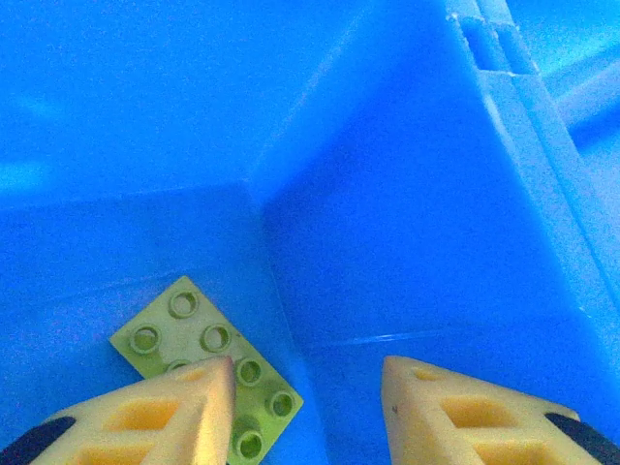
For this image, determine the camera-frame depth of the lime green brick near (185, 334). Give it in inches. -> 5.0 in
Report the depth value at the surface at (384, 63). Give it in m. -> 0.087 m
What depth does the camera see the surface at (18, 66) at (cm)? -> 7.5 cm
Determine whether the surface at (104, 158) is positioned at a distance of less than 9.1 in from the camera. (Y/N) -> Y
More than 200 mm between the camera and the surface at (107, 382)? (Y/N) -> N
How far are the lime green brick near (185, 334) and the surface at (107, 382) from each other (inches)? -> 1.1 in
